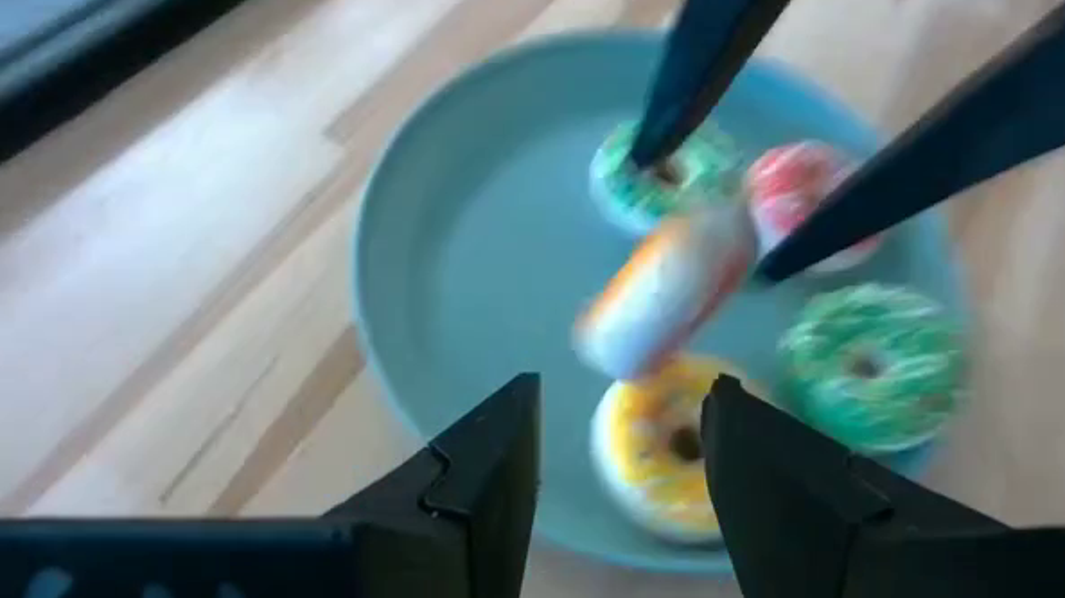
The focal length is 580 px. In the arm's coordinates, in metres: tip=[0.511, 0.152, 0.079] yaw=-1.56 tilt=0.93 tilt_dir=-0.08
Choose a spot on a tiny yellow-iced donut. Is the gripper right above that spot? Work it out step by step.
Tiny yellow-iced donut: at (649, 415)
Spot straight below the gripper: (597, 480)
Offset right in the image ≈ 0.013 m
Offset up in the image ≈ 0.015 m
Image right, in the arm's axes = (cos(yaw), sin(yaw)) = (cos(-1.56), sin(-1.56)) = (0.011, -1.000)
Image up, in the arm's axes = (-sin(yaw), cos(yaw)) = (1.000, 0.011)
Move = offset right × image right + offset up × image up = 0.013 × (0.011, -1.000) + 0.015 × (1.000, 0.011) = (0.015, -0.013) m
Goal = tip + move = (0.511, 0.152) + (0.015, -0.013) = (0.526, 0.139) m
Distance to move = √(0.015² + (-0.013)²) = 0.01985 m
Lined up (within 0.02 m)? 0.01985 < 0.02, so yes
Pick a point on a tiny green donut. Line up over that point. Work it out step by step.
Tiny green donut: at (871, 352)
Spot straight below the gripper: (597, 480)
Offset right in the image ≈ 0.079 m
Offset up in the image ≈ 0.035 m
Image right, in the arm's axes = (cos(yaw), sin(yaw)) = (cos(-1.56), sin(-1.56)) = (0.011, -1.000)
Image up, in the arm's axes = (-sin(yaw), cos(yaw)) = (1.000, 0.011)
Move = offset right × image right + offset up × image up = 0.079 × (0.011, -1.000) + 0.035 × (1.000, 0.011) = (0.036, -0.079) m
Goal = tip + move = (0.511, 0.152) + (0.036, -0.079) = (0.547, 0.073) m
Distance to move = √(0.036² + (-0.079)²) = 0.087 m
Already lined up (within 0.02 m)? 0.087 ≥ 0.02, so no
